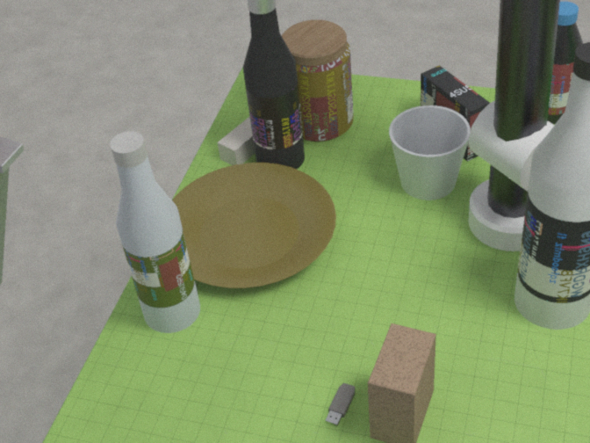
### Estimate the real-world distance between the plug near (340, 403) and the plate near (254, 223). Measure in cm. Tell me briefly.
That's roughly 26.6 centimetres.

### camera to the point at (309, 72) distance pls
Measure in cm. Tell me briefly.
Looks like 108.1 centimetres.

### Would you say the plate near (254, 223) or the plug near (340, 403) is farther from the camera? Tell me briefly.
Probably the plate.

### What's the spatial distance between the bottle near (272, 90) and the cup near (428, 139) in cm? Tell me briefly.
I'd say 19.6 centimetres.

